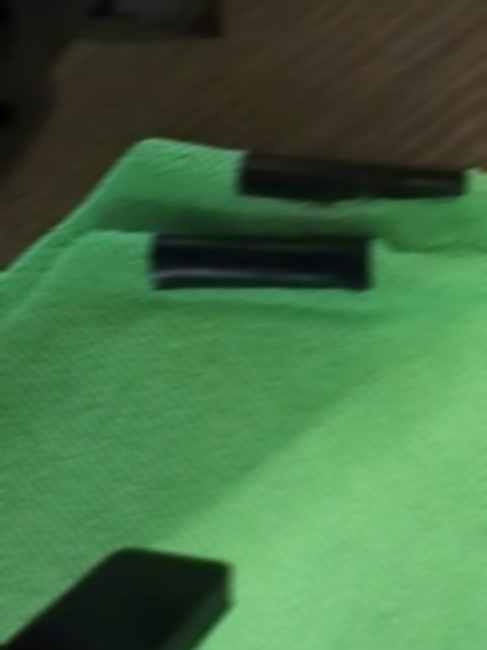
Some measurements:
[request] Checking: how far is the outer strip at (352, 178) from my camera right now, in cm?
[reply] About 19.9 centimeters.
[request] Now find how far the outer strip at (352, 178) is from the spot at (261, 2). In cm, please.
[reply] About 4.9 centimeters.
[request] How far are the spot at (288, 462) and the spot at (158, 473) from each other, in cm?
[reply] About 2.8 centimeters.
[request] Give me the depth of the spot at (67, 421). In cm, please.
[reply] About 21.7 centimeters.
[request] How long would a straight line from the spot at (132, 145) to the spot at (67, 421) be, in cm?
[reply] About 6.3 centimeters.
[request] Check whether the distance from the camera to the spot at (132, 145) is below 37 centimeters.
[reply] Yes.
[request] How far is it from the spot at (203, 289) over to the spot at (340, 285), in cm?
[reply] About 3.1 centimeters.
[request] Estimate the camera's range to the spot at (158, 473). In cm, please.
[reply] About 21.1 centimeters.
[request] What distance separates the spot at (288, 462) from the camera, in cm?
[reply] About 20.5 centimeters.
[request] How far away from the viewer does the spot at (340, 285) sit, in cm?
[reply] About 19.9 centimeters.
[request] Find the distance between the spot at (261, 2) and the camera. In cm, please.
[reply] About 21.1 centimeters.
